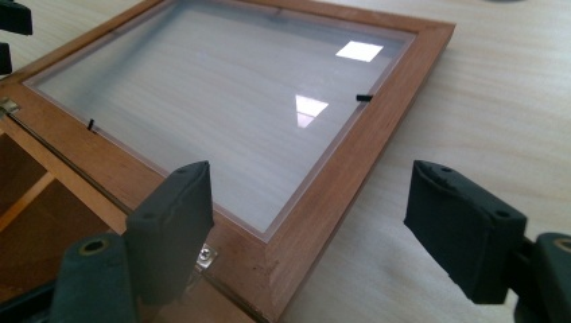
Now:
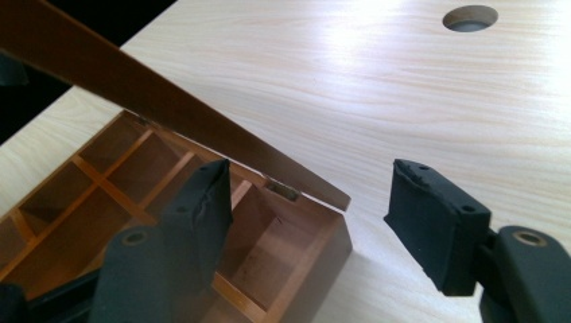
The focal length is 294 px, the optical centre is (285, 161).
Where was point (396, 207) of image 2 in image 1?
on the gripper
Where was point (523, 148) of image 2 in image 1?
out of view
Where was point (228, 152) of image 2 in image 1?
on the gripper
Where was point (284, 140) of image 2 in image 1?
[221, 150]
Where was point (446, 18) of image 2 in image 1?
out of view
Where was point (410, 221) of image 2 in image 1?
on the gripper
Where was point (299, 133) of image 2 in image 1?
[243, 141]
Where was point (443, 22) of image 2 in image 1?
out of view
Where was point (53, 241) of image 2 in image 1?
out of view
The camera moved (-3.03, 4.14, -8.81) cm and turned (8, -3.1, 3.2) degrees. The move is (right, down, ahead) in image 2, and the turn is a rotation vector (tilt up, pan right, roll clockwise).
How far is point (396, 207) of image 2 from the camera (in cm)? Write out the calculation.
Match in image 1: it moves with the camera, so can't triangulate
Depth by eye ≈ 9.7 cm
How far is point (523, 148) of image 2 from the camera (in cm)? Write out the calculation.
Match in image 1: out of view, so can't triangulate
Depth by eye ≈ 20.6 cm
